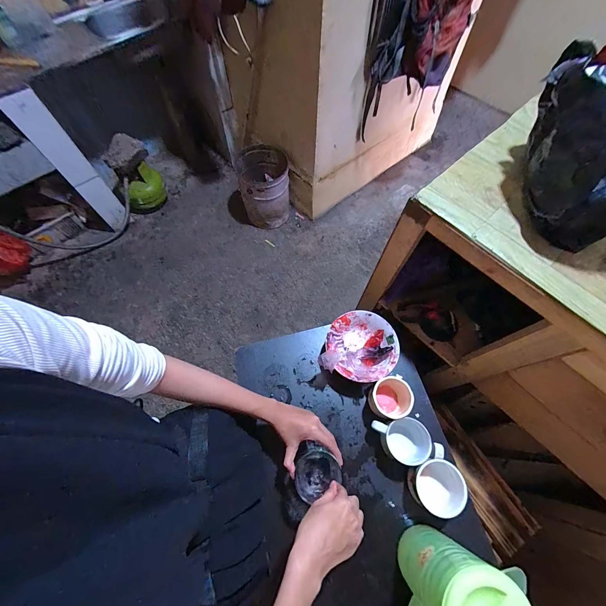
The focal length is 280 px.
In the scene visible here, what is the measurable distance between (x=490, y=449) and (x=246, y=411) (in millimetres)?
751

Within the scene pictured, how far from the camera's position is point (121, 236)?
1.667m

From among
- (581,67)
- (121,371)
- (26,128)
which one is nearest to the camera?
(121,371)

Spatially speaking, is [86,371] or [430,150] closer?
[86,371]

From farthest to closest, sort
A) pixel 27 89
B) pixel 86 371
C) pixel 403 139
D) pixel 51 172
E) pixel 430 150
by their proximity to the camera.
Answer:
pixel 430 150
pixel 403 139
pixel 51 172
pixel 27 89
pixel 86 371

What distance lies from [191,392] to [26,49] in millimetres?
2071

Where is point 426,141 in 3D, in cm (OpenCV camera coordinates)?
(96.1, -125.0, 218.7)

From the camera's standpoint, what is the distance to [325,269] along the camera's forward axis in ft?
5.182

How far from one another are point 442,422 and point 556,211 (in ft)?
1.710

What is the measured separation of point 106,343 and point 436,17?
1.659 metres

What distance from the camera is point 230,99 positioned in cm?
195.0

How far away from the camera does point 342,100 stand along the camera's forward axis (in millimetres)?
1292

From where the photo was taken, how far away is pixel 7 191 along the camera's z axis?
4.526 ft

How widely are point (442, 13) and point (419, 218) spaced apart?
1.293 metres

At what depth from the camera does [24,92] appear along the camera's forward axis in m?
1.162

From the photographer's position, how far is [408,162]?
2035 mm

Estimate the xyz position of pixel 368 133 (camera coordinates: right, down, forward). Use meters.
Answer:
(0.366, -0.946, 1.572)

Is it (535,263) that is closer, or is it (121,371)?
(121,371)

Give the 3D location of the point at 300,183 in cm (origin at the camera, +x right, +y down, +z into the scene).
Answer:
(-1.4, -66.5, 156.3)

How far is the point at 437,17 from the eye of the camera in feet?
3.778

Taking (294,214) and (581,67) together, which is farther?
(294,214)

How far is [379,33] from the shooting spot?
1.192 metres

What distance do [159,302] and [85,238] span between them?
639mm
